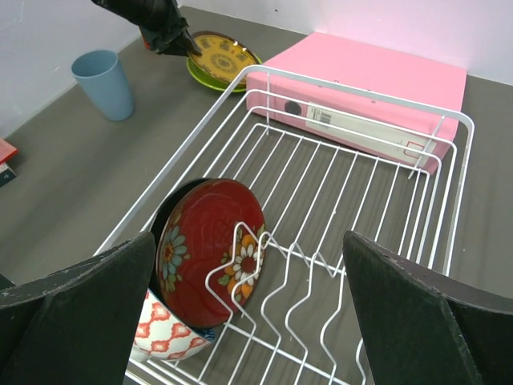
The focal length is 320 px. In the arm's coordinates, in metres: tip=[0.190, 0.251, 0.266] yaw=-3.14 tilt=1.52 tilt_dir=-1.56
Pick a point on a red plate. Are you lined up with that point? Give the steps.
Red plate: at (196, 240)
Where the gripper would land if lowered vertically: (267, 347)
Error right in the image ~ -0.067 m
Error up in the image ~ 0.083 m
Image right, in the arm's axes = (cos(yaw), sin(yaw)) = (cos(-3.14), sin(-3.14)) = (-1.000, -0.002)
Image up, in the arm's axes = (-sin(yaw), cos(yaw)) = (0.002, -1.000)
Move = error right * image right + error up * image up = -0.067 * (-1.000, -0.002) + 0.083 * (0.002, -1.000) = (0.067, -0.083) m
Goal = tip + move = (0.190, 0.251) + (0.067, -0.083) = (0.257, 0.168) m
Distance to move = sqrt(0.067**2 + (-0.083)**2) = 0.107 m
Lined up (within 0.02 m)? 0.107 >= 0.02, so no
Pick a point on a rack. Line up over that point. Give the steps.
Rack: at (319, 188)
Where the gripper would land if lowered vertically: (267, 347)
Error right in the image ~ 0.080 m
Error up in the image ~ 0.210 m
Image right, in the arm's axes = (cos(yaw), sin(yaw)) = (cos(-3.14), sin(-3.14)) = (-1.000, -0.002)
Image up, in the arm's axes = (-sin(yaw), cos(yaw)) = (0.002, -1.000)
Move = error right * image right + error up * image up = 0.080 * (-1.000, -0.002) + 0.210 * (0.002, -1.000) = (-0.080, -0.210) m
Goal = tip + move = (0.190, 0.251) + (-0.080, -0.210) = (0.110, 0.041) m
Distance to move = sqrt((-0.080)**2 + (-0.210)**2) = 0.225 m
Lined up already (within 0.02 m)? 0.225 >= 0.02, so no
